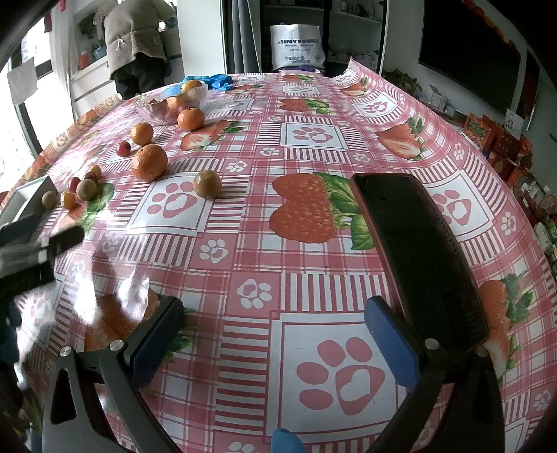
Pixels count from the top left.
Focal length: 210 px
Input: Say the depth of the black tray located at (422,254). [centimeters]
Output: approx. 12.2 cm
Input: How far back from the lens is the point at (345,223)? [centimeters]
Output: approx. 15.2 cm
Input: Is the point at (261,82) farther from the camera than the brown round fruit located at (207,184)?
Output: yep
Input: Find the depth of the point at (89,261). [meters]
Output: approx. 0.131 m
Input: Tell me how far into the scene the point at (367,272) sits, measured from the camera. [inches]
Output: approx. 5.0 in
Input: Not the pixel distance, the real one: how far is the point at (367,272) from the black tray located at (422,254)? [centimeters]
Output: approx. 4.5 cm
